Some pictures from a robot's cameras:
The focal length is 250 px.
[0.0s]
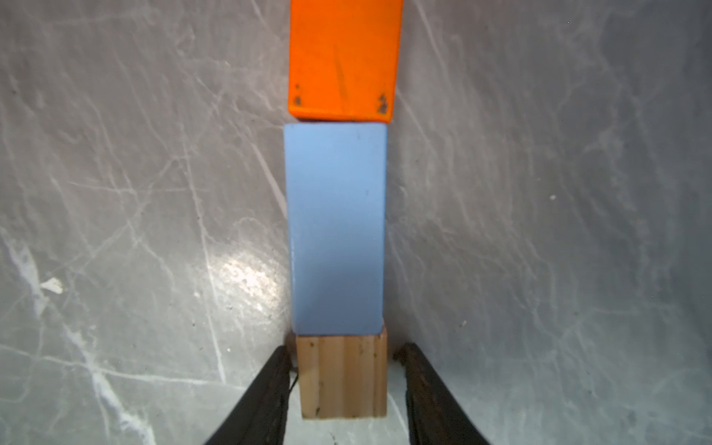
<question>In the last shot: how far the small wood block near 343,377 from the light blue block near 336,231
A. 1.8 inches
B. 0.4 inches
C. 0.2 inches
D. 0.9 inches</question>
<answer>A</answer>
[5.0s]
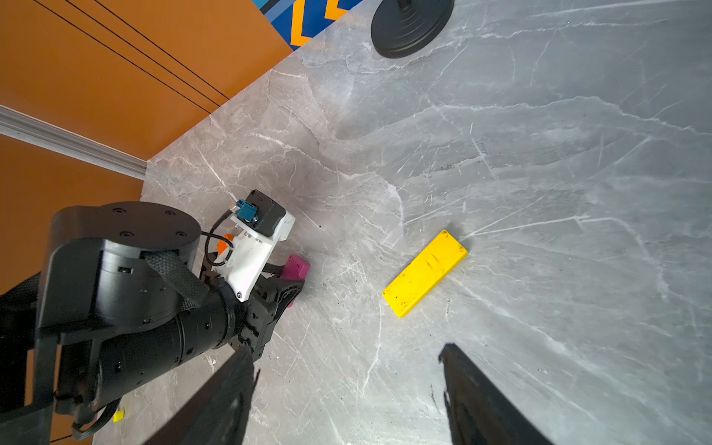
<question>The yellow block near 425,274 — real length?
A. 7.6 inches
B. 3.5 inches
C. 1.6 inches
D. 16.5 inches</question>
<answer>B</answer>
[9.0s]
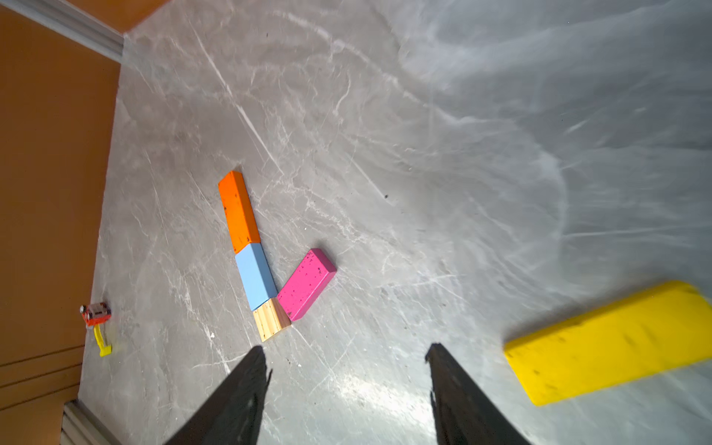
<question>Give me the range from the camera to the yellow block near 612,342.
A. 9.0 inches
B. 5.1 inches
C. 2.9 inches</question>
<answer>B</answer>
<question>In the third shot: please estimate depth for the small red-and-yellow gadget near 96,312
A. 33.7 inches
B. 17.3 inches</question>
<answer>B</answer>
